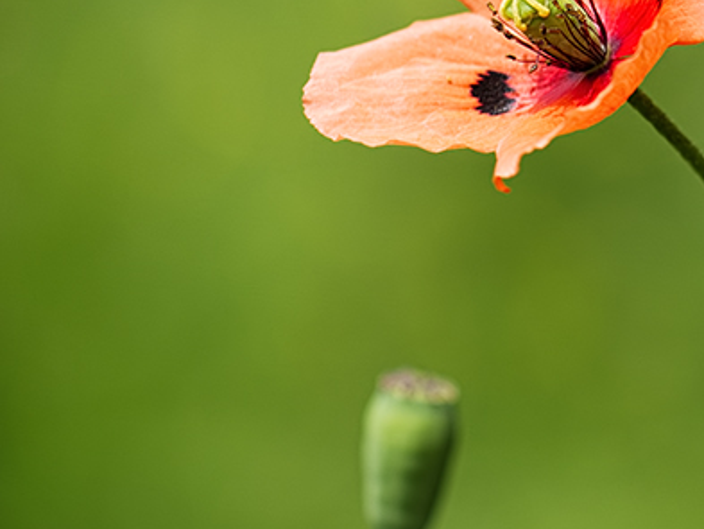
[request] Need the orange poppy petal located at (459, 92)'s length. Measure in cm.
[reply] 2.7cm
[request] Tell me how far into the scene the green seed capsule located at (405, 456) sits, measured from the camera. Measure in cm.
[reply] 21.7cm
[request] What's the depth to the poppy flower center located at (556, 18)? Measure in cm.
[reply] 19.7cm
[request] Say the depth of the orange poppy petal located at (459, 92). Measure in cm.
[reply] 19.9cm
